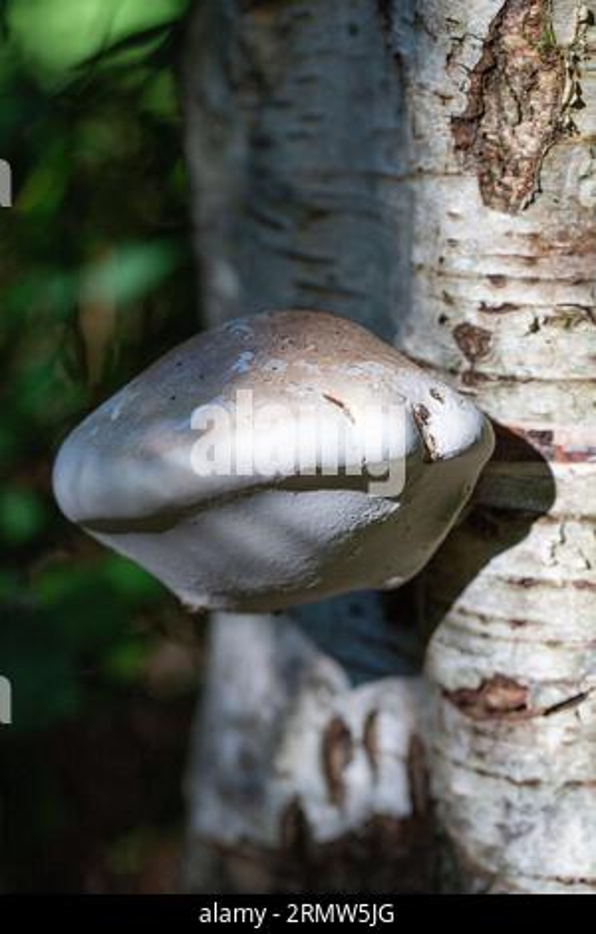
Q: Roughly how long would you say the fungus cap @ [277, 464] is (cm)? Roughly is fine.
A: 14 centimeters
